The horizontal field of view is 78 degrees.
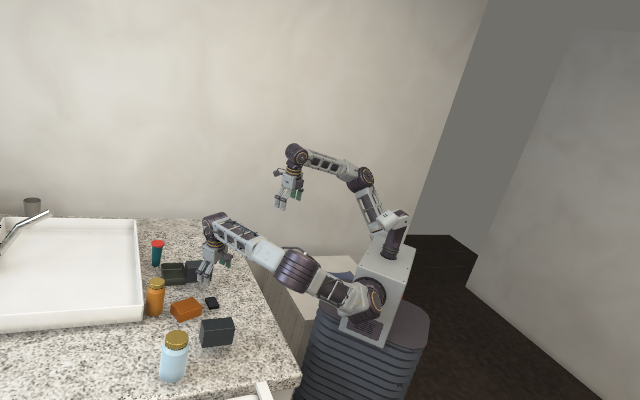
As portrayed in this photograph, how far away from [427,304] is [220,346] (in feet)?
9.02

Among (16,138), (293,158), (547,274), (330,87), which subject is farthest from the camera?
(547,274)

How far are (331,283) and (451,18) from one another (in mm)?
2002

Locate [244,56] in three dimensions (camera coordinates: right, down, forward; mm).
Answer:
(-385, -732, 2023)

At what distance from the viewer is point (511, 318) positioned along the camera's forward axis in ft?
12.26

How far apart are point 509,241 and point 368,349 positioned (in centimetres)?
278.6

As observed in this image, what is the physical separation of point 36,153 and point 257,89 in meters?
1.08

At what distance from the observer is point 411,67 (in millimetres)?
2468

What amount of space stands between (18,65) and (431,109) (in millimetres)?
2251

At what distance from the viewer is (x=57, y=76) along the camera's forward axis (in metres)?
1.73

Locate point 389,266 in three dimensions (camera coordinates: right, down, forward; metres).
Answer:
(0.260, 0.249, 1.486)

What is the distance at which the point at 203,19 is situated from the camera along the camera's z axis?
1.88 meters

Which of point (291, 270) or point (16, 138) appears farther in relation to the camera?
point (16, 138)

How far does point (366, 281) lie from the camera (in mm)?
1417

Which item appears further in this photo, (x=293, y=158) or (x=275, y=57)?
(x=275, y=57)

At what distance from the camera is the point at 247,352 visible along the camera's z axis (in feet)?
4.47

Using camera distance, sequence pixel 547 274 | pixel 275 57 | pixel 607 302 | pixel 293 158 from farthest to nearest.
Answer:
pixel 547 274, pixel 607 302, pixel 275 57, pixel 293 158

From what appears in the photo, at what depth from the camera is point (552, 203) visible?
3445mm

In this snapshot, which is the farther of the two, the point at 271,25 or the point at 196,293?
the point at 271,25

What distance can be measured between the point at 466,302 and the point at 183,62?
3353 millimetres

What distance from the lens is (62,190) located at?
1.93 meters

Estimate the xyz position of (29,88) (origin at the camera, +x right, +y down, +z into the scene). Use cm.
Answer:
(-124.9, -47.9, 170.6)

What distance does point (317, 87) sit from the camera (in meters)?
2.26
